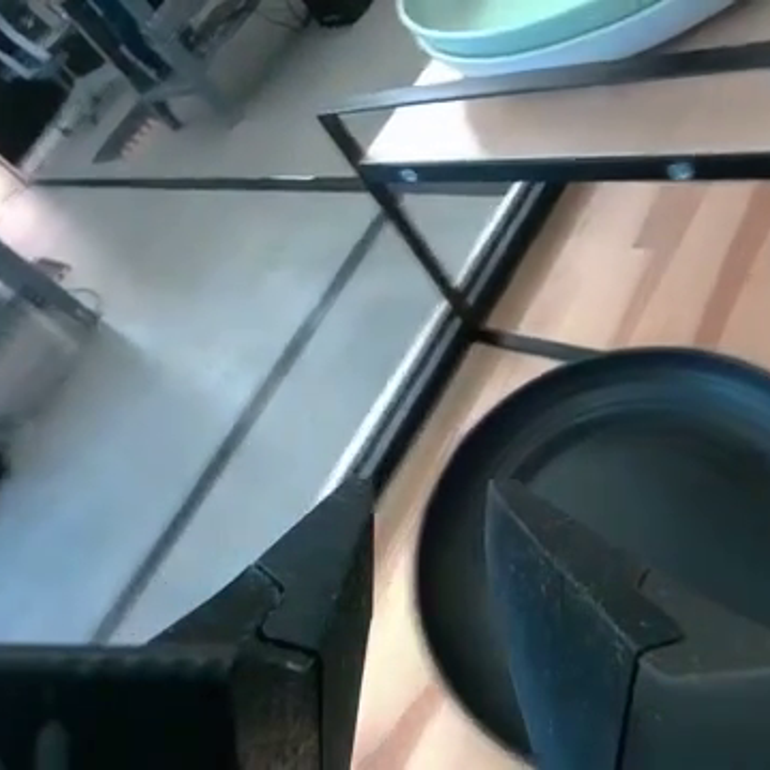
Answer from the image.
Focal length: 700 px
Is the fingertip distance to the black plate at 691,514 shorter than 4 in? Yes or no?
No.

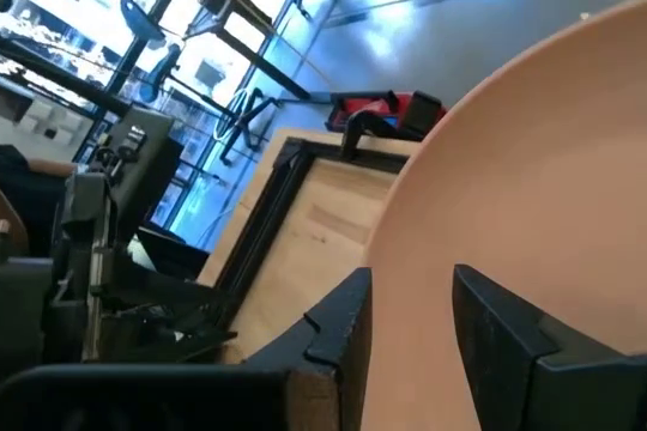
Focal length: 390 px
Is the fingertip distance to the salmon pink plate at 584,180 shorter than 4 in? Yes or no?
Yes.

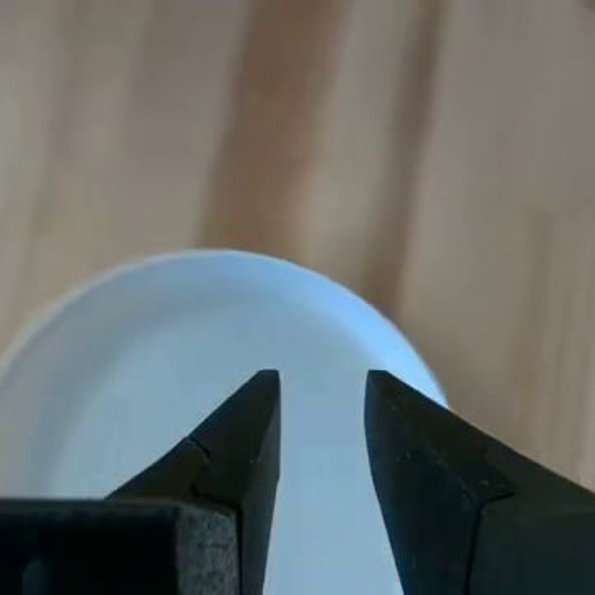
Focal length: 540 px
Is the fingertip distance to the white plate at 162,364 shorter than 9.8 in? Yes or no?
Yes.

